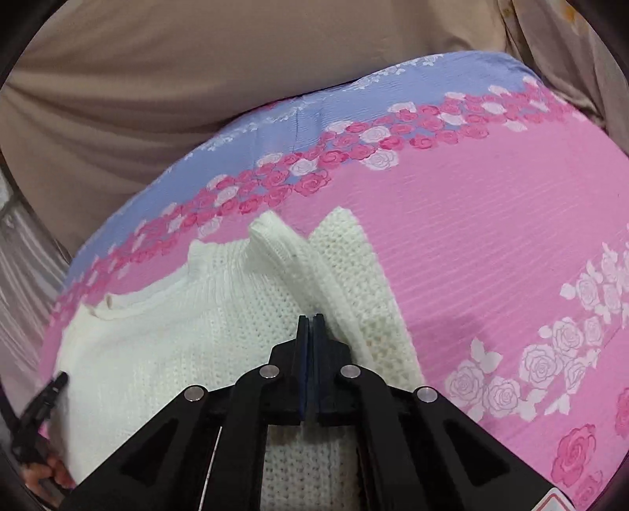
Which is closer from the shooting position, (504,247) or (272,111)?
(504,247)

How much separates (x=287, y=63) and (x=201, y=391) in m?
0.49

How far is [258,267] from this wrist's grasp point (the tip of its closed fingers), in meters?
0.06

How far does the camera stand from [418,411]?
0.197 ft

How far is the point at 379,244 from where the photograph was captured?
0.502 feet

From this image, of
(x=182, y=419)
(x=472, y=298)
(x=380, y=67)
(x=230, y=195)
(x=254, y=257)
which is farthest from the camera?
(x=380, y=67)

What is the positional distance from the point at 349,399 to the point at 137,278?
303 millimetres

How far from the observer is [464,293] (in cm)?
11.6

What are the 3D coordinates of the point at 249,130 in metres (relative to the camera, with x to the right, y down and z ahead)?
(-0.115, -0.233, 0.369)

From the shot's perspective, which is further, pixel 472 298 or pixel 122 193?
pixel 122 193

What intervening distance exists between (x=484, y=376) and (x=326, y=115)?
0.34m

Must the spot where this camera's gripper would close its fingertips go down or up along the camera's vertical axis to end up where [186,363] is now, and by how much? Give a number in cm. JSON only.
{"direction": "down", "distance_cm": 2.4}

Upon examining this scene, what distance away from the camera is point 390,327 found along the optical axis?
10.8cm

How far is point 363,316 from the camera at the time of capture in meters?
0.11

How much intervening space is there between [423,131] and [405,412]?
0.839 ft

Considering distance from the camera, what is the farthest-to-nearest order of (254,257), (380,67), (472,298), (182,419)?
(380,67) > (254,257) > (472,298) > (182,419)

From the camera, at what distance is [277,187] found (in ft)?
0.78

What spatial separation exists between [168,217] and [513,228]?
0.40m

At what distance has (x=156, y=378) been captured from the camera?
0.410 ft

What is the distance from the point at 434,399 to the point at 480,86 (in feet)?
1.36

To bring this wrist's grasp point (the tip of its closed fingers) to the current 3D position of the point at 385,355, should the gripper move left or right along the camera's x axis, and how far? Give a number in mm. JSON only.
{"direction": "right", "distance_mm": 30}

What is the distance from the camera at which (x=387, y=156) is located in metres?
0.20

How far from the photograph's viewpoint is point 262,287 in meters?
0.15

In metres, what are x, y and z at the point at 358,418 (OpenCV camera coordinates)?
(0.013, 0.048, 0.064)

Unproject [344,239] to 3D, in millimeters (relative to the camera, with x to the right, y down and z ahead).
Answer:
(17, -15, 141)

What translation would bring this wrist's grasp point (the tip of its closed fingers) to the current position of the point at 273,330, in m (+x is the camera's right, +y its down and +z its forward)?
(-0.023, -0.001, -0.005)

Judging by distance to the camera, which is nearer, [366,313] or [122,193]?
[366,313]
